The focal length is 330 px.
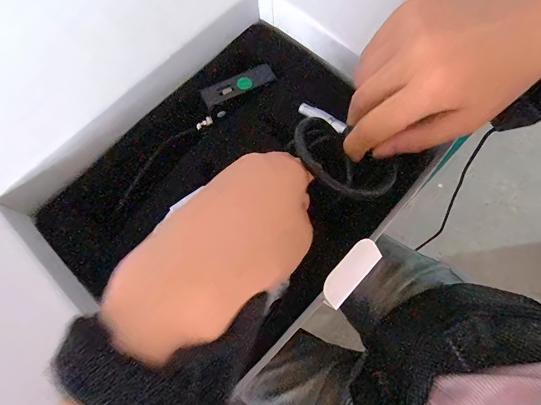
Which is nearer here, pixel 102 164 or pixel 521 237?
pixel 102 164

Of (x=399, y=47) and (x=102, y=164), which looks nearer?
(x=399, y=47)

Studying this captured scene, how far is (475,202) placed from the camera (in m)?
1.10

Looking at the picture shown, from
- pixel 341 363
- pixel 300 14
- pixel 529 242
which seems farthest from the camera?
pixel 529 242

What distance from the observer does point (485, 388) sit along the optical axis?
32.7 cm

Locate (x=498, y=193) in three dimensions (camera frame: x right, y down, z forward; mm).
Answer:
(766, -29, 1112)

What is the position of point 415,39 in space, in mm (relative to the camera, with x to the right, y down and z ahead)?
(78, -88, 177)

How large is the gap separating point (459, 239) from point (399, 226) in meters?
0.19

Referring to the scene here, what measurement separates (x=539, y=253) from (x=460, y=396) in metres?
0.98

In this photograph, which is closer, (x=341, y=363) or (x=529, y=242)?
(x=341, y=363)

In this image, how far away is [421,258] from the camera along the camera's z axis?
557 mm

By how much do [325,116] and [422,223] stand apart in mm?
981

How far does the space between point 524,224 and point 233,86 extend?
3.938 ft

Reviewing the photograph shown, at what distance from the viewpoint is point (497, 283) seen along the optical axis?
101.8 cm

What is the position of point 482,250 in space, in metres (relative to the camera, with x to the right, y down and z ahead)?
(0.680, 0.154, 1.063)

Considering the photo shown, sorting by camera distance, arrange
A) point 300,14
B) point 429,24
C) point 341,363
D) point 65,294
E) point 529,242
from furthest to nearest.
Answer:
point 529,242, point 341,363, point 300,14, point 65,294, point 429,24

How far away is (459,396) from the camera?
13.10 inches

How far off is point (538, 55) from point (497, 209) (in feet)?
3.63

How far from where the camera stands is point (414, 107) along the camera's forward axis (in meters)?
0.18

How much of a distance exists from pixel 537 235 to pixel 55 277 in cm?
133.7

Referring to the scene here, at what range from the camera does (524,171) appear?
1.13 metres

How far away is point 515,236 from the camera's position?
1079 millimetres

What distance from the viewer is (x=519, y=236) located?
3.550ft
